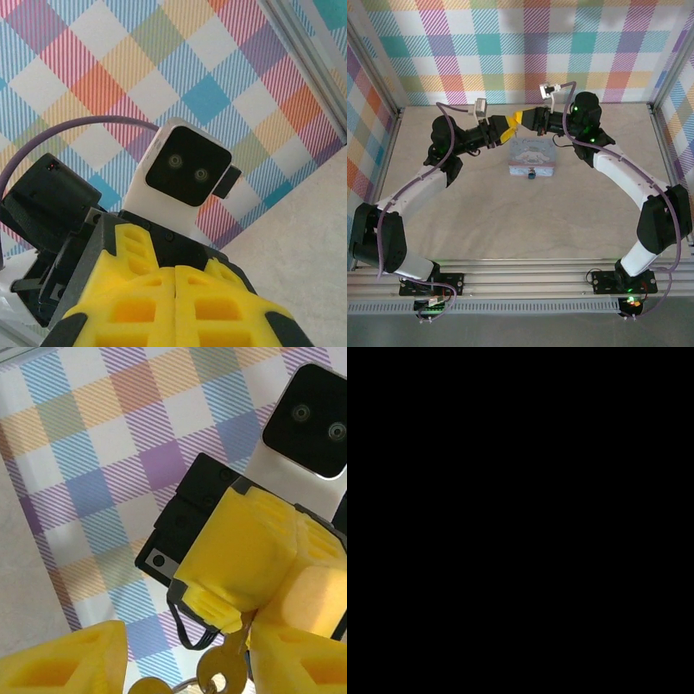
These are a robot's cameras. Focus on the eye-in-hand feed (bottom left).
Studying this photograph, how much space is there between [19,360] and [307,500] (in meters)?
0.759

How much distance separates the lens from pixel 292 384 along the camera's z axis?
0.488 feet

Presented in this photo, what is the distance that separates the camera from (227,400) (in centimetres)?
70.3

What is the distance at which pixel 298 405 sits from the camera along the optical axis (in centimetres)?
15.0

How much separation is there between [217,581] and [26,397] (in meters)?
0.778

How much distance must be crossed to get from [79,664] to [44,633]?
24.36 inches

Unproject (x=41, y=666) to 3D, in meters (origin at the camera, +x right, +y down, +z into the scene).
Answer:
(-0.028, 0.031, 0.073)

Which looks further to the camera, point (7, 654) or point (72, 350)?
point (72, 350)

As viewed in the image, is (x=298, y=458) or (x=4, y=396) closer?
(x=298, y=458)

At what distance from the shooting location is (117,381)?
71.6 cm

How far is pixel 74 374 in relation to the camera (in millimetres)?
721

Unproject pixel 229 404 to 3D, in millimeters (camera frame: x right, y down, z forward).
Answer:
(120, -245, 703)

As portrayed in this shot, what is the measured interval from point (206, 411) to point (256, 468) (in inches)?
22.91

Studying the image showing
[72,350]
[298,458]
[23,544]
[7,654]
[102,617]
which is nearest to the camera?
[298,458]

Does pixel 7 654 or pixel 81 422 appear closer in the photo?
pixel 7 654

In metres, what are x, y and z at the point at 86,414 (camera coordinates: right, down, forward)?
(-0.187, -0.231, 0.731)

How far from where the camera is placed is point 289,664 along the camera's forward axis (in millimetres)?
66

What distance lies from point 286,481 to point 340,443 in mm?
29

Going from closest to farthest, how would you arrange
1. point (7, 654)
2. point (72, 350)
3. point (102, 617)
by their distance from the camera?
point (7, 654) < point (72, 350) < point (102, 617)

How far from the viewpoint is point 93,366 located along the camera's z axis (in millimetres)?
715

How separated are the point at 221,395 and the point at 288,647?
69.8 centimetres

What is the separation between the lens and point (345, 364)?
671 millimetres

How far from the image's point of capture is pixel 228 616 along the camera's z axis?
95 mm
